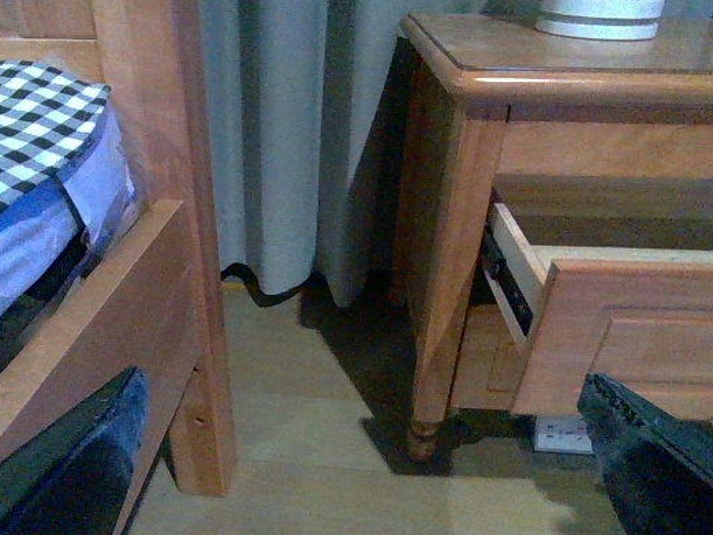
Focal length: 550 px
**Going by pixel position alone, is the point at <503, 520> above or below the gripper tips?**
In the camera image, the point at <503, 520> is below the gripper tips.

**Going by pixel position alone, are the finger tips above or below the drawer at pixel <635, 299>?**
In the photo, the finger tips are below the drawer at pixel <635, 299>.

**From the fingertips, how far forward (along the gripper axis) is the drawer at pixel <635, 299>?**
The axial distance from the jaws to the drawer at pixel <635, 299> is 196 mm.

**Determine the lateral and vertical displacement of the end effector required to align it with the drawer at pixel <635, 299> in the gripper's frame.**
The in-plane displacement from the gripper axis to the drawer at pixel <635, 299> amounts to 185 mm right and 105 mm down.

